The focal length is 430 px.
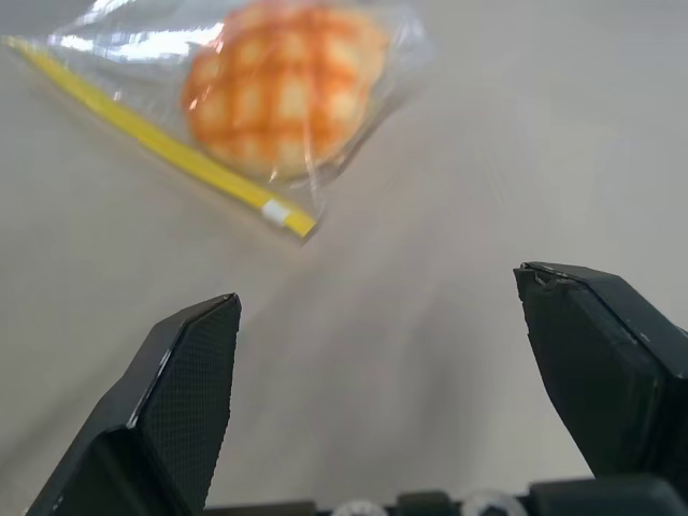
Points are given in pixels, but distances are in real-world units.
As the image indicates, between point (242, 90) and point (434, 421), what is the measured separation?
162mm

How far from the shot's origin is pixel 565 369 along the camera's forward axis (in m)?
0.076

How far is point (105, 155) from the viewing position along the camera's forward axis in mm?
195

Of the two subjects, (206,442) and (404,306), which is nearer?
(206,442)

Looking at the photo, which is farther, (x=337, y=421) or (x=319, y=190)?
(x=319, y=190)

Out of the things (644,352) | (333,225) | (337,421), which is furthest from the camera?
(333,225)

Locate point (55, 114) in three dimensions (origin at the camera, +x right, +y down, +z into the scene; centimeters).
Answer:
(-13.9, -7.1, 20.4)

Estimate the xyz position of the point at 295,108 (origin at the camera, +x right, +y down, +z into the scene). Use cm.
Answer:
(-2.0, -6.8, 19.1)

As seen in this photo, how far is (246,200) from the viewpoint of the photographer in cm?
18.8

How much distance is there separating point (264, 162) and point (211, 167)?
0.025 meters

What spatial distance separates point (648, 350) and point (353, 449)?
9.4cm

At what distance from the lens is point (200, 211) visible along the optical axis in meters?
0.184

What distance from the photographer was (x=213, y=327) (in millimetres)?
87

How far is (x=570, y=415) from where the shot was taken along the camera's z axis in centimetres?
7.5

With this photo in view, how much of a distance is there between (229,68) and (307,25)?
42 mm

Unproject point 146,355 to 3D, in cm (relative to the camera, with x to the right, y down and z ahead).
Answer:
(-3.2, 1.6, 7.1)

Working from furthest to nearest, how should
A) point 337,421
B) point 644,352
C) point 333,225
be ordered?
point 333,225 > point 337,421 > point 644,352

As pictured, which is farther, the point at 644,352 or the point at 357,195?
the point at 357,195

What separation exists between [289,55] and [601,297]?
0.168 metres

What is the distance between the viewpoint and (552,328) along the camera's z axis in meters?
0.081

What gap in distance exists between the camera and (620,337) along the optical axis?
0.210 feet

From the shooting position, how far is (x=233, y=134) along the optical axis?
0.196 m
